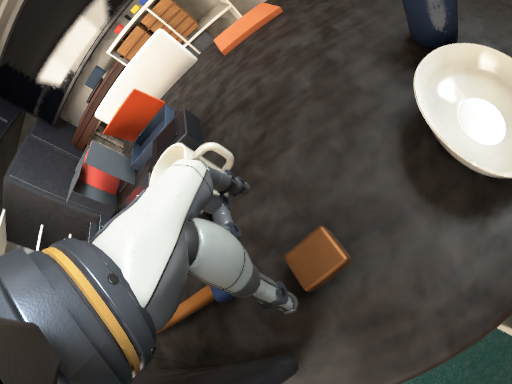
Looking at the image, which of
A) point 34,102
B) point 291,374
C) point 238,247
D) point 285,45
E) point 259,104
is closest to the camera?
point 238,247

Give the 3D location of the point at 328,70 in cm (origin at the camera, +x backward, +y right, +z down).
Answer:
(-31.7, 11.9, -20.0)

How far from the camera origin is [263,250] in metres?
0.276

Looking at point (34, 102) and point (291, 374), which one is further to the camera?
point (34, 102)

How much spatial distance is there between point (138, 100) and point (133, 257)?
60.8 centimetres

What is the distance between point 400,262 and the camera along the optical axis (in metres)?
0.179

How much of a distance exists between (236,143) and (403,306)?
13.39 inches

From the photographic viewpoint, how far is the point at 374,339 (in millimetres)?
163

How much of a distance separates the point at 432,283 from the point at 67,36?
2.718 metres

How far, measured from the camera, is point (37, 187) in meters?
1.447

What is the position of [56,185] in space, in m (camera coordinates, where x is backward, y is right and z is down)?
(-1.666, -2.074, -0.068)

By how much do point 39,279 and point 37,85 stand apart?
2896 millimetres

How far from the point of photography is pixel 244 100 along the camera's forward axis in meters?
0.415

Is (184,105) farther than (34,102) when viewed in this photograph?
No

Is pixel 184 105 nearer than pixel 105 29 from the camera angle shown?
Yes

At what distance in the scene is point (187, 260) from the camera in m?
0.087

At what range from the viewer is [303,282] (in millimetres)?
204

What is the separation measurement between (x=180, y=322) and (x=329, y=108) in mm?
408

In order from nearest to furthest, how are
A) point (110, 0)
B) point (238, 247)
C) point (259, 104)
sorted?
point (238, 247), point (259, 104), point (110, 0)

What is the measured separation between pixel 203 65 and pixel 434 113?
2.176 feet

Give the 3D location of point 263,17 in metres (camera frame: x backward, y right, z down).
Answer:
(-0.496, 0.021, -0.493)

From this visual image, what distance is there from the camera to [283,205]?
0.282 m

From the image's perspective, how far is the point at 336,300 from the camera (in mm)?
202
